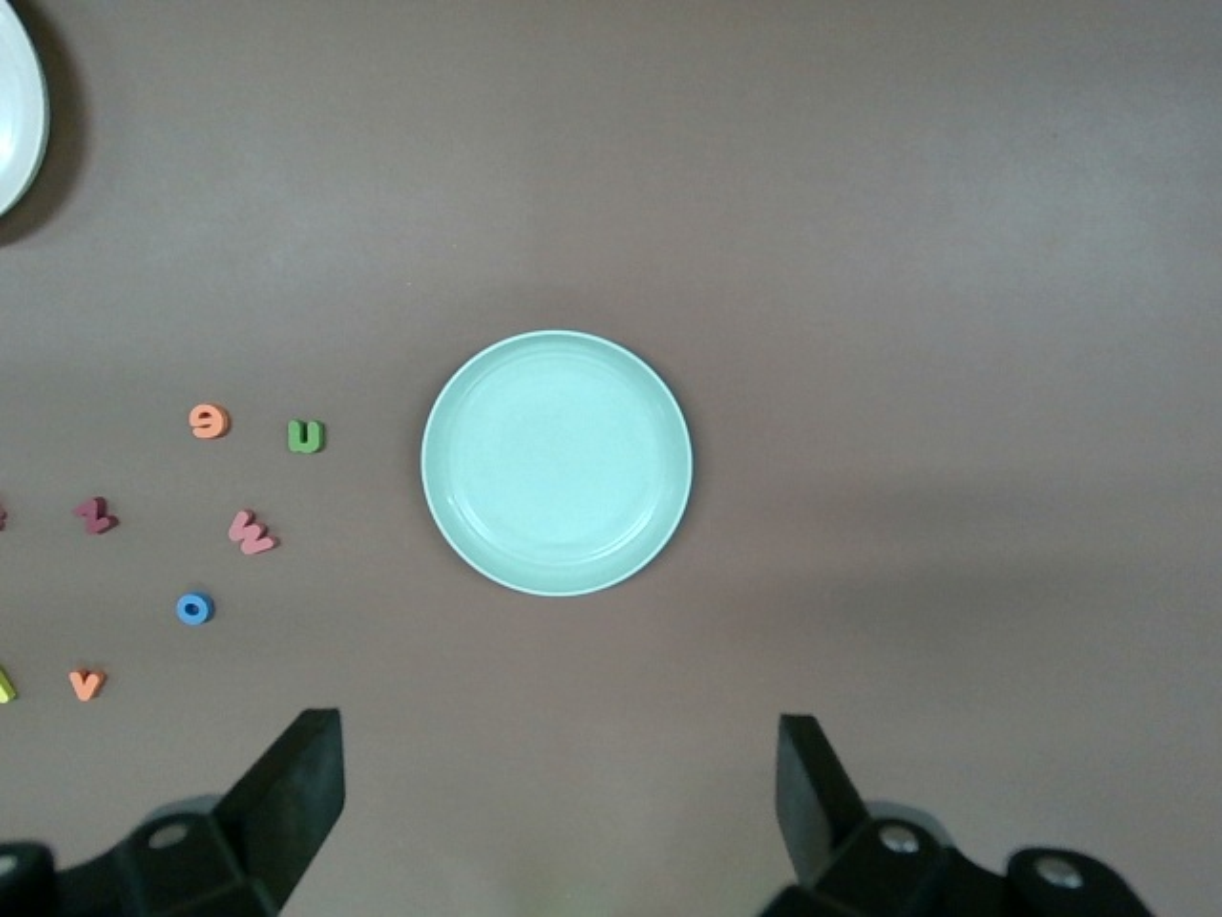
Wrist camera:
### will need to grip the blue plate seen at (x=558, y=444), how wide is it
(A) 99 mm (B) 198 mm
(B) 198 mm

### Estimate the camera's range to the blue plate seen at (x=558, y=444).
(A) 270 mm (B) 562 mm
(B) 562 mm

